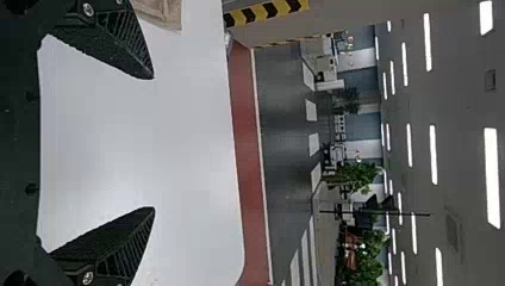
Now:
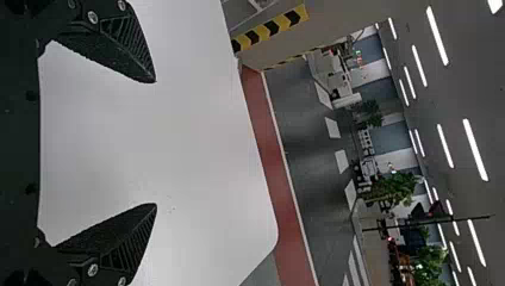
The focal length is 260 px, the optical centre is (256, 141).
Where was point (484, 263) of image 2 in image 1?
[415, 251]
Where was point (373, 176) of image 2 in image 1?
[339, 162]
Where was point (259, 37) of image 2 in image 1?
[255, 17]
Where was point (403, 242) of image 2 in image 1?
[353, 223]
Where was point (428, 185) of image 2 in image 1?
[386, 177]
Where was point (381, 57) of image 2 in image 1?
[372, 46]
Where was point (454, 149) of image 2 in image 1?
[416, 150]
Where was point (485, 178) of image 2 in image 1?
[435, 182]
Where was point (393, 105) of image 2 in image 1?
[372, 96]
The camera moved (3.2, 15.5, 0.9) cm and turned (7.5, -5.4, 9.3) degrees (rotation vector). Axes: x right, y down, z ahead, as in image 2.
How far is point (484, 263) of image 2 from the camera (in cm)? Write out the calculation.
Match in image 1: (415, 251)
Lens distortion: small
Corrected for the turn = (415, 251) rotated by (-7.5, 5.4, -9.3) degrees = (484, 269)
Parallax in y = 269 - 263 = 6 px, too small to triangulate
Depth by eye ≈ 644.0 cm
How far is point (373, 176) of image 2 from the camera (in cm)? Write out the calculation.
Match in image 1: (339, 162)
Lens distortion: small
Corrected for the turn = (339, 162) rotated by (-7.5, 5.4, -9.3) degrees = (374, 181)
Parallax in y = 181 - 176 = 5 px, too small to triangulate
Depth by eye ≈ 861.3 cm
